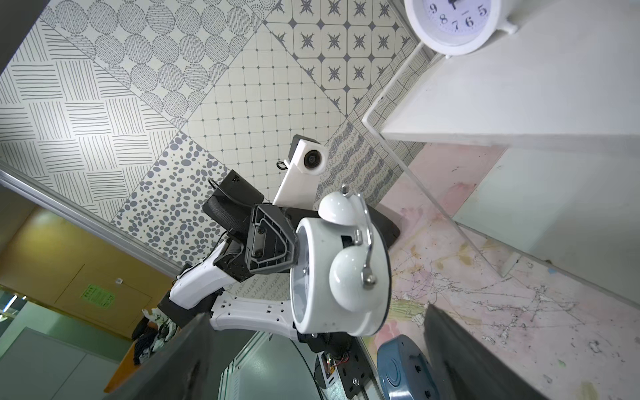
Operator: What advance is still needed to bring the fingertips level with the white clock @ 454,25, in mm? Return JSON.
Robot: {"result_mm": 186}
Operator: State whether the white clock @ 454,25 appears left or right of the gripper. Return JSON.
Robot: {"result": "right"}
